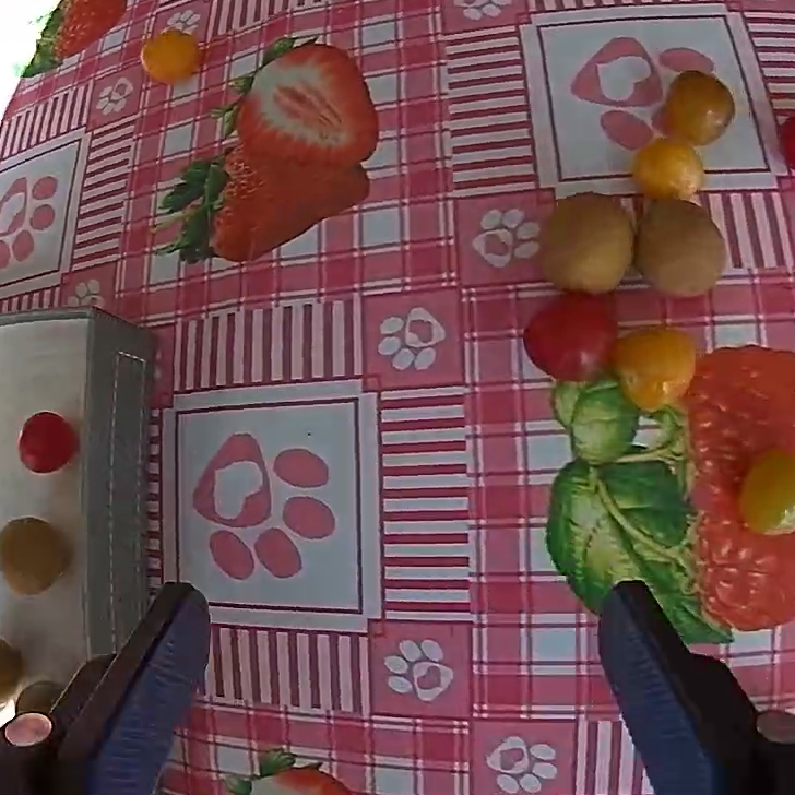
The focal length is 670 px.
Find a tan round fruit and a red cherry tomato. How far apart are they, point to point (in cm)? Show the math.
Tan round fruit: pixel (681, 254), depth: about 15.6 cm
Red cherry tomato: pixel (572, 333), depth: about 16.4 cm
Offset across the image: about 3.4 cm
Depth offset = 16.4 - 15.6 = 0.8 cm
Distance = sqrt(offset across the image^2 + depth offset^2) = sqrt(3.4^2 + 0.8^2) = 3.5 cm
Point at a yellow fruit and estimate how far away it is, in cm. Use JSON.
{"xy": [669, 170], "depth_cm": 16.2}
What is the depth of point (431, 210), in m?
0.196
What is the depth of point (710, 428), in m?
0.166
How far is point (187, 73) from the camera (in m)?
0.228
